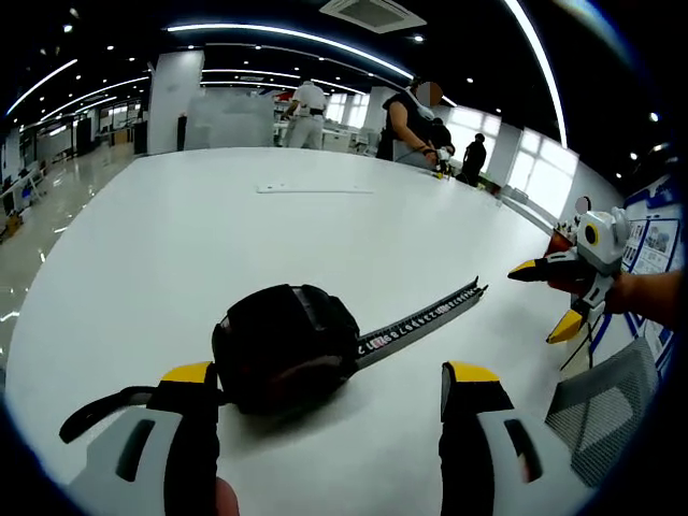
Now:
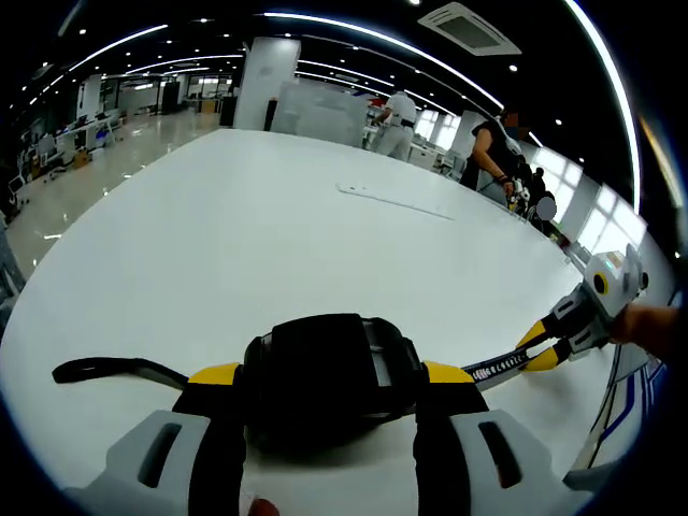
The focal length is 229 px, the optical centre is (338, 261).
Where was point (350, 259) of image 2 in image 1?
[283, 253]
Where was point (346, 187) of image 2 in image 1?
[265, 187]
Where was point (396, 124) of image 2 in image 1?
[305, 114]
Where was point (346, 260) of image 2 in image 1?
[279, 255]
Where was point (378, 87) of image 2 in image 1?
[285, 81]
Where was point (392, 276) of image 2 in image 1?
[325, 258]
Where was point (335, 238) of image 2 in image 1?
[265, 237]
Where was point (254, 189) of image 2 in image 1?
[180, 211]
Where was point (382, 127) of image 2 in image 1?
[292, 120]
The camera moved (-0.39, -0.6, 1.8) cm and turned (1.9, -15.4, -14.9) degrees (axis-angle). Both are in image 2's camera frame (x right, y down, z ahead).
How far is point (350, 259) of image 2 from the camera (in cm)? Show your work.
Match in image 1: (283, 253)
Lens distortion: small
Corrected for the turn = (283, 253) rotated by (-1.9, 15.4, 14.9) degrees = (348, 255)
Parallax in y = 255 − 259 = -4 px, too small to triangulate
Estimated depth ≈ 26.6 cm
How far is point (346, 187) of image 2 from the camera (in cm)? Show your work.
Match in image 1: (265, 187)
Lens distortion: small
Corrected for the turn = (265, 187) rotated by (-1.9, 15.4, 14.9) degrees = (348, 190)
Parallax in y = 190 − 187 = 3 px, too small to triangulate
Estimated depth ≈ 46.3 cm
